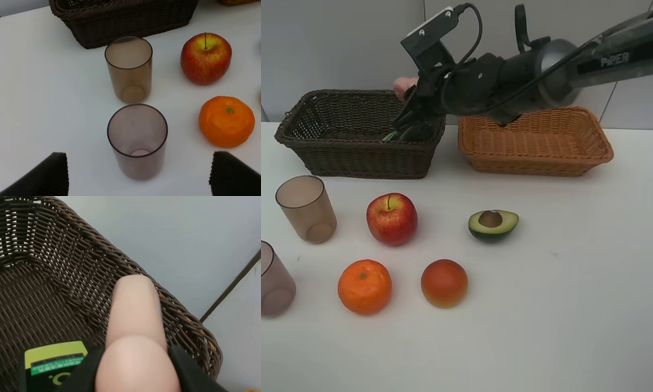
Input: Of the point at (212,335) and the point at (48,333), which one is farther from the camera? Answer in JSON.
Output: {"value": "point at (48,333)"}
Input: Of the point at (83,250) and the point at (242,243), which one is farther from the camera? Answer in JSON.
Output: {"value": "point at (83,250)"}
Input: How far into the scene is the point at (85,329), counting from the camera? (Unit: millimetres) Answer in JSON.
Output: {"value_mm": 303}
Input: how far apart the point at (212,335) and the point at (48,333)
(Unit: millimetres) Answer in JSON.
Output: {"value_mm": 178}
